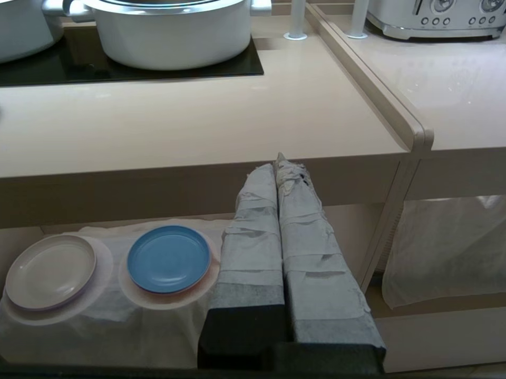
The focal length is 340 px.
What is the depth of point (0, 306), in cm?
72.3
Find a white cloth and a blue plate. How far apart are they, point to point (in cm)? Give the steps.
White cloth: pixel (481, 245), depth: about 77.0 cm
Blue plate: pixel (169, 253), depth: about 80.5 cm
Gap across the image: about 72.5 cm
Depth gap = 80.5 - 77.0 = 3.5 cm
Distance = sqrt(gap across the image^2 + depth gap^2) = sqrt(72.5^2 + 3.5^2) = 72.6 cm
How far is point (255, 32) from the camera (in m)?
0.805
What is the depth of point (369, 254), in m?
0.607
